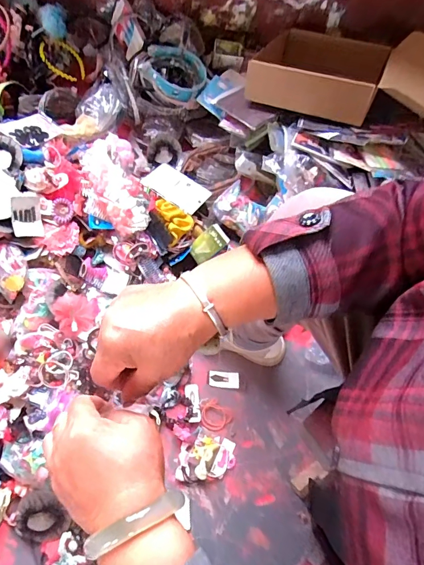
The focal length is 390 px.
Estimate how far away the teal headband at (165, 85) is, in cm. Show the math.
Opposite edges: (147, 49), (207, 83)
Actual size ≈ 16.8 cm
Apparent size = √((207 - 147)² + (83 - 49)²) = 69 px
Depth = focal length · actual size / apparent size = 390 · 16.8 / 69 = 95.0 cm
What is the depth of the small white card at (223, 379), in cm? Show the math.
Opposite edges: (208, 378), (239, 381)
Actual size ≈ 6.6 cm
Apparent size = √((239 - 208)² + (381 - 378)²) = 31 px
Depth = focal length · actual size / apparent size = 390 · 6.6 / 31 = 83.0 cm
